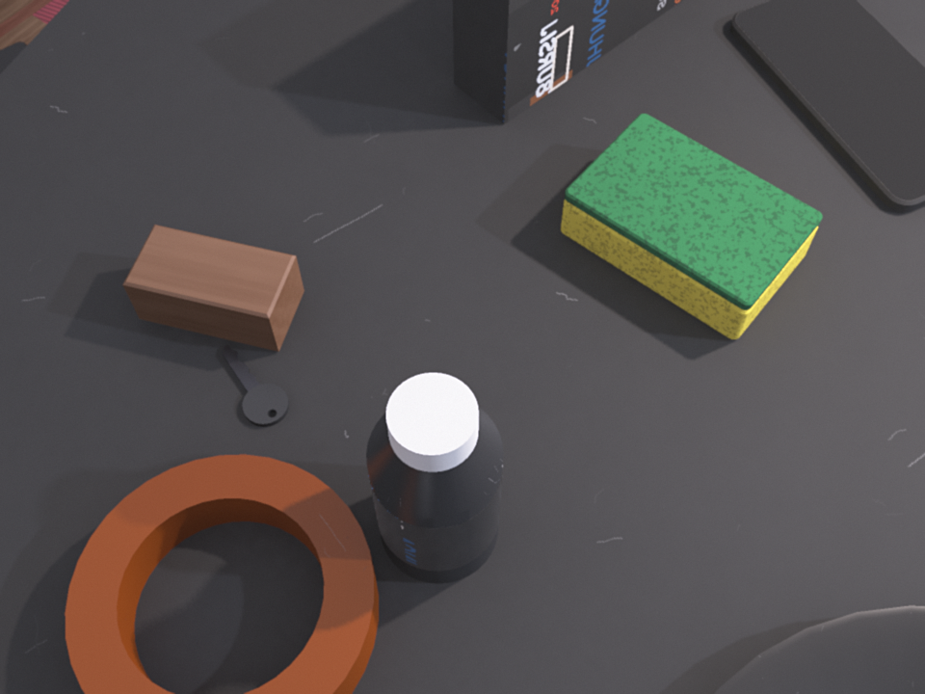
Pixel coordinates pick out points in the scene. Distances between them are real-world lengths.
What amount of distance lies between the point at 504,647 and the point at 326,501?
88 millimetres

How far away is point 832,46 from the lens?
56.0 cm

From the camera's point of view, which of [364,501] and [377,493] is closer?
[377,493]

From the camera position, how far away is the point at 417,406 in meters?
0.349

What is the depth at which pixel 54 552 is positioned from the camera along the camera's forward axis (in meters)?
0.427

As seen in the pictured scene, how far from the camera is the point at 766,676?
38.6 centimetres

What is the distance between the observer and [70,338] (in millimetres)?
479

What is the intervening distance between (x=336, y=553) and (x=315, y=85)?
0.268 m

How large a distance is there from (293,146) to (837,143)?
10.66 inches

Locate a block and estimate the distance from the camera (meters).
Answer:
(215, 287), 0.457 meters

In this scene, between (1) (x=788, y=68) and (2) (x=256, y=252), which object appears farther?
(1) (x=788, y=68)

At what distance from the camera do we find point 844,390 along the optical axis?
463mm

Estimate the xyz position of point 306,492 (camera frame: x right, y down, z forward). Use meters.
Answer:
(-0.060, 0.056, 0.414)

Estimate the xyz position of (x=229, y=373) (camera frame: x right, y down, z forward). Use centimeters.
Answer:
(-10.2, 1.2, 46.9)

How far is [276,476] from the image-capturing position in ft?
1.370

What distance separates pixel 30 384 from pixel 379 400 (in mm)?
153

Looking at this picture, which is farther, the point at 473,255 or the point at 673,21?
the point at 673,21

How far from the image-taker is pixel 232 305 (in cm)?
45.2
